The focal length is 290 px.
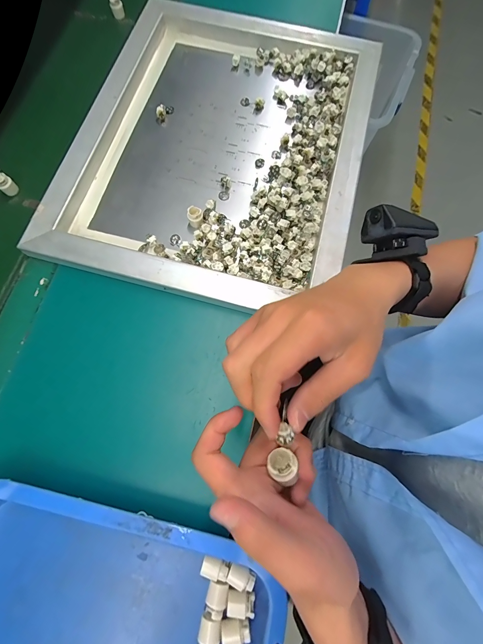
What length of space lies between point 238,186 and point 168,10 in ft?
1.232

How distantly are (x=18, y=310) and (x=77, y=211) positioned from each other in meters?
0.159

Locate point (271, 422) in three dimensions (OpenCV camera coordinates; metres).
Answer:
(0.018, 0.061, 0.175)

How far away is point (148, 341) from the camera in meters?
0.380

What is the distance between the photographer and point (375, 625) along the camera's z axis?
195mm

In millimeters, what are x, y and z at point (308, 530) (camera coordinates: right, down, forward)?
(38, 118, 166)

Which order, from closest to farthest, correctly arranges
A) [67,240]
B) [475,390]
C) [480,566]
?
1. [480,566]
2. [475,390]
3. [67,240]

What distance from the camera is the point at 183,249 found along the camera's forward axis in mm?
389

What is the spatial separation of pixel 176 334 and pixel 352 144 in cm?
38.2

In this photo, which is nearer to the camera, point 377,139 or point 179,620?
point 179,620

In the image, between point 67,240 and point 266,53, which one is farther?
point 266,53

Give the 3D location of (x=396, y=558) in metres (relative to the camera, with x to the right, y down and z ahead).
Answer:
(0.123, 0.188, 0.233)

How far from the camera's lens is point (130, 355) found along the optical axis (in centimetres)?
37.6

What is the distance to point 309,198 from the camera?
39.9 cm

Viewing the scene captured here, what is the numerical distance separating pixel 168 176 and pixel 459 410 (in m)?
0.455

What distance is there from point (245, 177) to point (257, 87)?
196 millimetres

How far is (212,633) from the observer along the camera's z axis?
275 millimetres

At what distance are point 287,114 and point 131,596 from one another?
0.668 metres

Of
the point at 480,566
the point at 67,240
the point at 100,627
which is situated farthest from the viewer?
the point at 67,240

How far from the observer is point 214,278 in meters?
0.364

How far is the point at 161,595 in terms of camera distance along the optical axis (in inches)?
11.55

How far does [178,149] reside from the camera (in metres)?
0.444

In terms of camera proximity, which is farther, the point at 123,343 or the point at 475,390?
the point at 123,343
